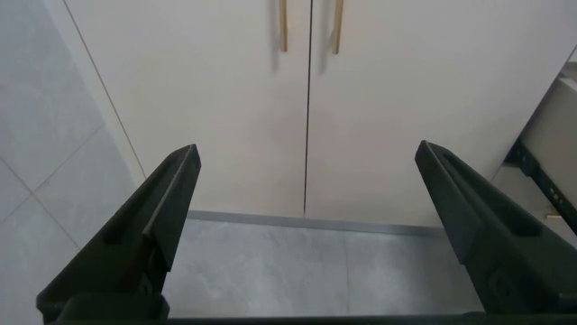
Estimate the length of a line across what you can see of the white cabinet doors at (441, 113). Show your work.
Actual span ~ 40.1 cm
Endpoints: (309, 113), (531, 113)
Apparent span = 531 - 309 = 222 px
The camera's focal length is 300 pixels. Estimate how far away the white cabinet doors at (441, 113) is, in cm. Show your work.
Depth = focal length * actual span / apparent span = 300 * 40.1 / 222 = 54.2 cm
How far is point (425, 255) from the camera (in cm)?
85.4
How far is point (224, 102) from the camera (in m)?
0.579
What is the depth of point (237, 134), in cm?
63.0
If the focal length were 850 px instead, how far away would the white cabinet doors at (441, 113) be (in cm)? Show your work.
Depth = focal length * actual span / apparent span = 850 * 40.1 / 222 = 153.5 cm
